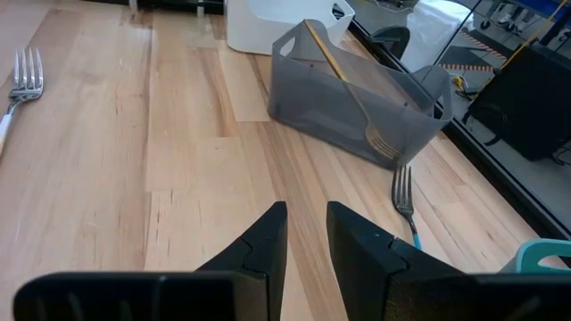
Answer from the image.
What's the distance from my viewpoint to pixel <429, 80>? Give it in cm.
36.4

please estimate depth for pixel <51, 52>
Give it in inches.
13.8

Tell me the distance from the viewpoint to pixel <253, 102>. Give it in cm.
36.5

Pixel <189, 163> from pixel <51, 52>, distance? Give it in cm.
24.9

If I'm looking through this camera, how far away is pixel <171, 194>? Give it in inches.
9.8

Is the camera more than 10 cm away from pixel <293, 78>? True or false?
True

